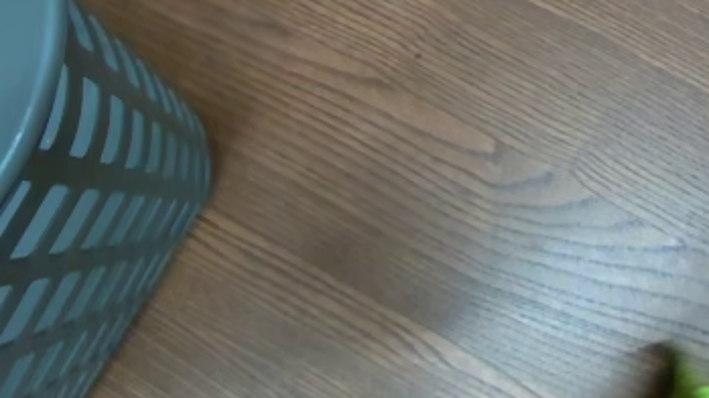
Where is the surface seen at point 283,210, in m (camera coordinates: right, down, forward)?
(-0.043, 0.007, 0.418)

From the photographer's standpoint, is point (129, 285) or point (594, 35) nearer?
point (129, 285)

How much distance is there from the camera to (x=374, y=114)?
41.5 centimetres

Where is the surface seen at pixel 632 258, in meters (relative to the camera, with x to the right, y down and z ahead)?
(0.171, 0.037, 0.390)

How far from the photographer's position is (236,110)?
1.397 ft

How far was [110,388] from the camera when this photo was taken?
16.76 inches

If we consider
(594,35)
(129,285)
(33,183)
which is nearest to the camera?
(33,183)

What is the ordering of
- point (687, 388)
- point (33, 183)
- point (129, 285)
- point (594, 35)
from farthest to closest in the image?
point (594, 35), point (687, 388), point (129, 285), point (33, 183)

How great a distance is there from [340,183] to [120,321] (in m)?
0.148

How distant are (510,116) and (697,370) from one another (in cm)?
19.4

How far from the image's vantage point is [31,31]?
0.160 meters

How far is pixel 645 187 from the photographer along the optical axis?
1.286 feet

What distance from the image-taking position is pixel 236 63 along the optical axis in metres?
0.428

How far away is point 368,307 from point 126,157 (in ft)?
0.657

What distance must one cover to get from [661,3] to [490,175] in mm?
152

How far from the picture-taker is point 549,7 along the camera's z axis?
406 millimetres

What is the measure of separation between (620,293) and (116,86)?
0.304 m

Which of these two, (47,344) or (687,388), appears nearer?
(47,344)

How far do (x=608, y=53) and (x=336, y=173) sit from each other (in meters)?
0.185

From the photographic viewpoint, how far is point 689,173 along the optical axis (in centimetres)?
38.9

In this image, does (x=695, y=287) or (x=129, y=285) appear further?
(x=695, y=287)

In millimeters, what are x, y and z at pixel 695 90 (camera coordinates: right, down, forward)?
(212, -68, 392)

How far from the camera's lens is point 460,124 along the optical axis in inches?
16.08
